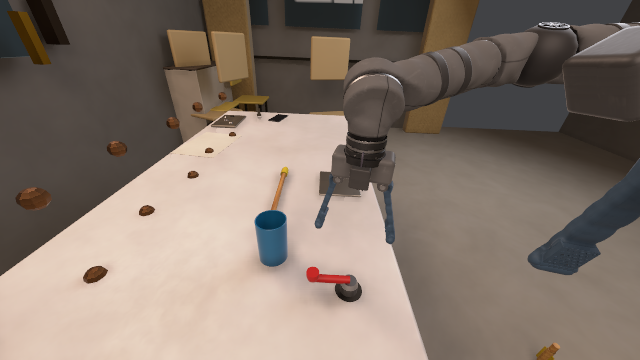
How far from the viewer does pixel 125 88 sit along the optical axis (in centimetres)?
193.5

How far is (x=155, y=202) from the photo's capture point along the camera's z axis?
0.727 meters

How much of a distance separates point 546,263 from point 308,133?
1.181 metres

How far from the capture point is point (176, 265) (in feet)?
1.748

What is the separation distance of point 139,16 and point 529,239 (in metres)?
3.591

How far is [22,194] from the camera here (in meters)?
0.387

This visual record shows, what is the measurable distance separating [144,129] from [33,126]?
847 mm

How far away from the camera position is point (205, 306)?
0.455 metres

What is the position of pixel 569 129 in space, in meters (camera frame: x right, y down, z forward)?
(4.076, -0.825, 3.913)

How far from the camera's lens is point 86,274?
48.7cm

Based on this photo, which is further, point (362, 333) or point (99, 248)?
point (99, 248)

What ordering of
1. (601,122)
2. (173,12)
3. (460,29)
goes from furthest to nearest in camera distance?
(601,122) → (460,29) → (173,12)

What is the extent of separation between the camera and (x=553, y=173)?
2.703 m

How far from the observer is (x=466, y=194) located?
225.0 centimetres

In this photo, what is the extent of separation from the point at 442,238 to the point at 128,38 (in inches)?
114.40

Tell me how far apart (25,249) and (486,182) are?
3543 millimetres

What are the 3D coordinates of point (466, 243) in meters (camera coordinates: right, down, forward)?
(1.034, 0.448, 1.690)

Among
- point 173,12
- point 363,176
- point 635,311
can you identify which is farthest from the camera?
point 173,12

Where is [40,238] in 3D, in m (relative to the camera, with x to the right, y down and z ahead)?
(-1.618, 0.339, 1.387)

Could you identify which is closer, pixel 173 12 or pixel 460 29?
pixel 173 12

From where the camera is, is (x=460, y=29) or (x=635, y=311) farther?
(x=460, y=29)

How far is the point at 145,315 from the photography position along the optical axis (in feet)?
1.431

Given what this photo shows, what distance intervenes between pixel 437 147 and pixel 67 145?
11.950 ft
